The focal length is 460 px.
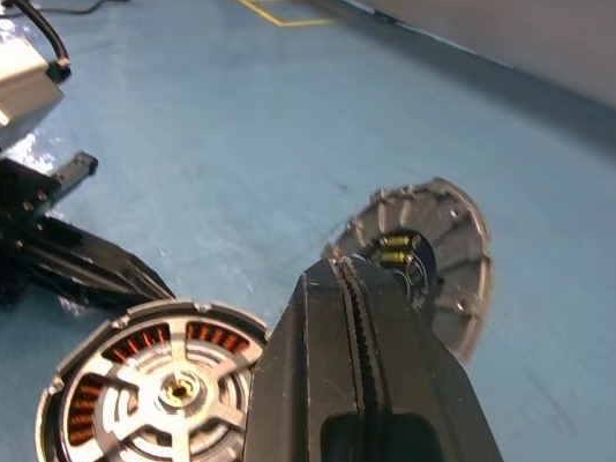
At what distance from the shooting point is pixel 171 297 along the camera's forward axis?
0.21m

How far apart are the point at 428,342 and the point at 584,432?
20.7 centimetres

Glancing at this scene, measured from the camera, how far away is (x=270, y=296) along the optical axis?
0.28 meters

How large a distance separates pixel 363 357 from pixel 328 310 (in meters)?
0.01

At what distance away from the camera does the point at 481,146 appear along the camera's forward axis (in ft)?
1.51

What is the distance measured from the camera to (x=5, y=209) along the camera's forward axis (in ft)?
0.59

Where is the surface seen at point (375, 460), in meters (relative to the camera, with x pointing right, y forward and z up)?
(0.009, 0.065, -0.032)

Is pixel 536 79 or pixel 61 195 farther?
pixel 536 79

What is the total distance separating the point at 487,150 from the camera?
0.45 meters

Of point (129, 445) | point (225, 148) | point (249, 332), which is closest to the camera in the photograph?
point (129, 445)

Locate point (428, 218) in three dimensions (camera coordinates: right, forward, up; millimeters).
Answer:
(36, 140, 4)

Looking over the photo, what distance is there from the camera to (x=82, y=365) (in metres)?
0.16

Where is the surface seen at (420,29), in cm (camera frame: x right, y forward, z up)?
(18.0, 72.8, 32.4)

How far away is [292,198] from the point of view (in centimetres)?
36.0

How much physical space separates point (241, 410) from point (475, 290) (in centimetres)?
9.5

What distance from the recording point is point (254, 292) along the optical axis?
0.28 metres

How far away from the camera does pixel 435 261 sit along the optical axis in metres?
0.13

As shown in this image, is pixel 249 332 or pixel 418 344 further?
pixel 249 332

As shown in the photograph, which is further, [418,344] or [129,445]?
[129,445]

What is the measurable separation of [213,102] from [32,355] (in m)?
0.33

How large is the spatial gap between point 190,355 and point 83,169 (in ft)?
0.38

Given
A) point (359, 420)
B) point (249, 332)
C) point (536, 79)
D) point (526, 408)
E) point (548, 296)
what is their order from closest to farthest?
1. point (359, 420)
2. point (249, 332)
3. point (526, 408)
4. point (548, 296)
5. point (536, 79)
